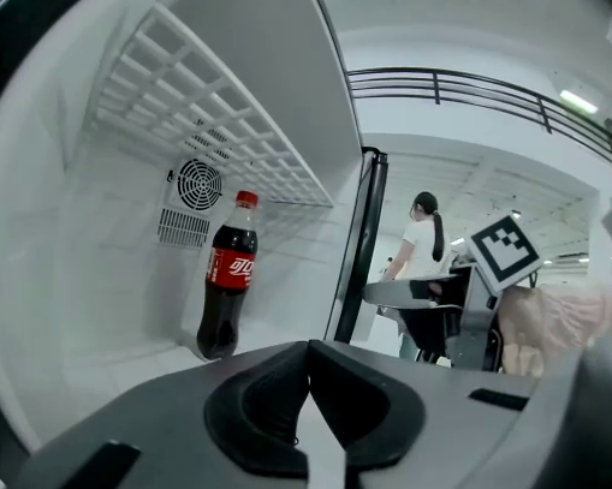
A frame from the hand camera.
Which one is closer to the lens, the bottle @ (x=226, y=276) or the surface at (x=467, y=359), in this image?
surface at (x=467, y=359)
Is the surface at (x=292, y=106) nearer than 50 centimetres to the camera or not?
Yes
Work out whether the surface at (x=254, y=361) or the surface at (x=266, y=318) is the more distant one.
surface at (x=266, y=318)
